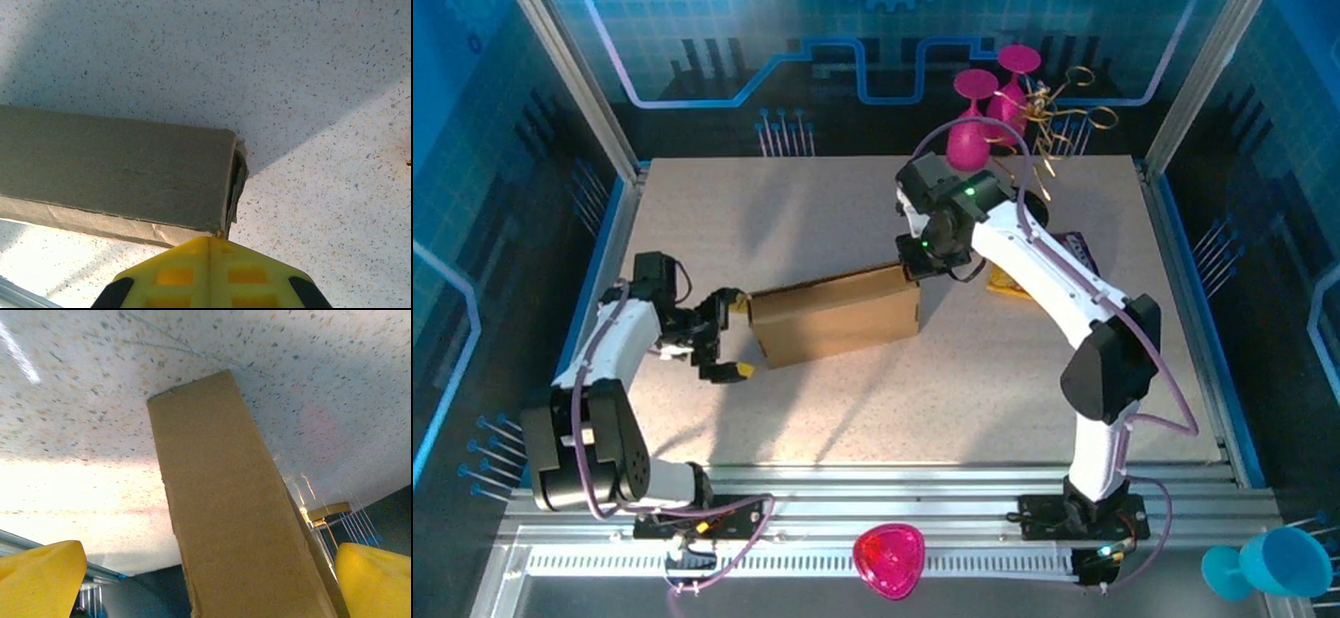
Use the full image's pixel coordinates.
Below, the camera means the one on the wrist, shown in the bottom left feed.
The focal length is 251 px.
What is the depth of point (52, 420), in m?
0.139
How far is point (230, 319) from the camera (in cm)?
11.1
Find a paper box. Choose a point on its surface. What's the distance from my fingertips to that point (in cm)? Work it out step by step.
Where the fingertips would meet: pixel (208, 555), depth ≈ 9.3 cm
Paper box: pixel (228, 523), depth ≈ 10.4 cm
Ahead = object depth − fingertip depth = 10.4 − 9.3 = 1.1 cm
Right of the fingertips ≈ 0.8 cm
Down from the fingertips ≈ -1.0 cm
Distance = √(ahead² + right² + down²) = √(1.1² + 0.8² + (-1.0)²) = 1.7 cm
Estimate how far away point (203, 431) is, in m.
0.124
